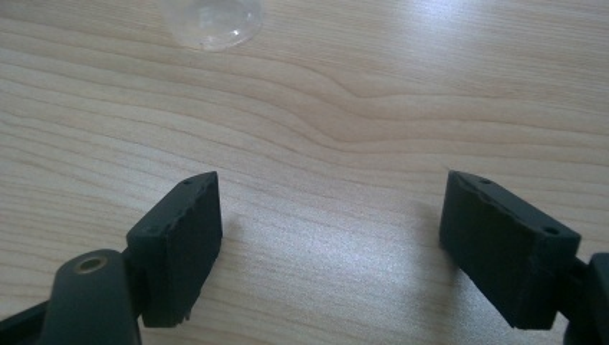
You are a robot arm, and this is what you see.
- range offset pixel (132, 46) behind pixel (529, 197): 4.3 centimeters
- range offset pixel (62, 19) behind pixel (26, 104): 3.0 centimeters
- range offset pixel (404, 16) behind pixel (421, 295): 6.5 centimeters
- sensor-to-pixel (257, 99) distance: 13.6 centimeters
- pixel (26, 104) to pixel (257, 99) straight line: 10.4 centimeters
